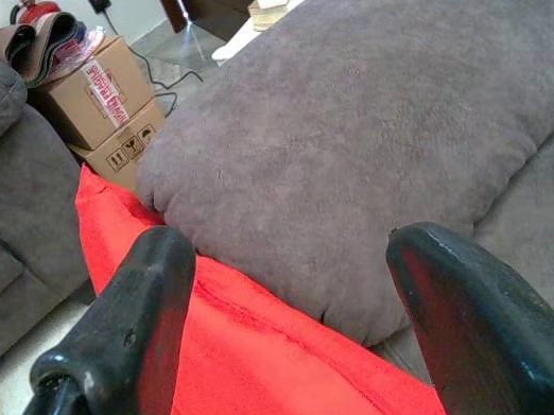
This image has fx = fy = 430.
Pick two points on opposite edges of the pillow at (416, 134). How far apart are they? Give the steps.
Real size ≈ 24.6 cm
Endpoints: (276, 26), (497, 196)
Size in the image = √((497 - 276)² + (196 - 26)²) = 279 px
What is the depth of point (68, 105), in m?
0.968
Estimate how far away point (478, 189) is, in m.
0.324
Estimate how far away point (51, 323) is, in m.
1.063
